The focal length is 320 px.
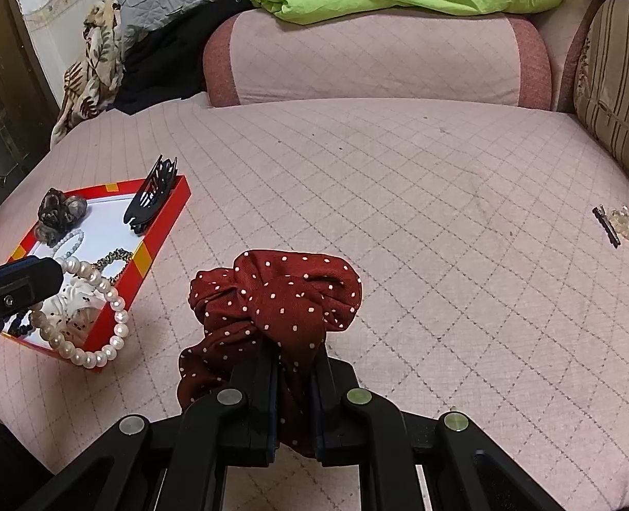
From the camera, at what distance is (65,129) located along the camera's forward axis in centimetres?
73.2

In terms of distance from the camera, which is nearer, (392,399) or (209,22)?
(392,399)

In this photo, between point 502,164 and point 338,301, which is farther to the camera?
point 502,164

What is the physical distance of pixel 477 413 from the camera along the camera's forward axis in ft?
0.577

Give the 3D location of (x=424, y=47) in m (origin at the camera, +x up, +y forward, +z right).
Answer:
(0.401, 0.493, 0.224)

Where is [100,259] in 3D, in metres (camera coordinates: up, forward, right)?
(-0.005, 0.307, -0.248)

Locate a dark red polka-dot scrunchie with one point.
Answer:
[277,299]

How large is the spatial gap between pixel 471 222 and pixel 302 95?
1.528 feet

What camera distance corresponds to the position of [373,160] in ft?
1.279

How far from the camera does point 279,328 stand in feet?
0.305

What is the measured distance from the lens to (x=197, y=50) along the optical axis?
60.7cm

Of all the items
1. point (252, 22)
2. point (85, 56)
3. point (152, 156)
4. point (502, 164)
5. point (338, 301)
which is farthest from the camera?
point (85, 56)

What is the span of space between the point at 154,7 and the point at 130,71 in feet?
0.639

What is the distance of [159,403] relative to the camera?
19.9 centimetres

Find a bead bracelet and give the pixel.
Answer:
(94, 318)

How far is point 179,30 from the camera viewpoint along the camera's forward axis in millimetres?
593

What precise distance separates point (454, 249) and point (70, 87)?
1.058 m

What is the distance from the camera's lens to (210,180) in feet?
1.321

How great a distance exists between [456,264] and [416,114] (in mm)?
323
